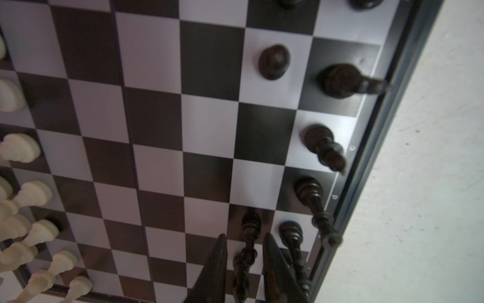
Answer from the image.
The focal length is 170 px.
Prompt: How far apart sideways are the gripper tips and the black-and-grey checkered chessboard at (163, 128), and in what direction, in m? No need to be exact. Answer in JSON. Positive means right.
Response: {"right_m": -0.04}

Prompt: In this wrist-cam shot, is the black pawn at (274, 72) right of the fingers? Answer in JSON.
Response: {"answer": true}

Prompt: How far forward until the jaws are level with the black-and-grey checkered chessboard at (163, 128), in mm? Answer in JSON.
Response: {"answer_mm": 21}

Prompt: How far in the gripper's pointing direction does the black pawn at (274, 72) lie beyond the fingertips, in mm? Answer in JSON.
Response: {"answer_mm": 11}

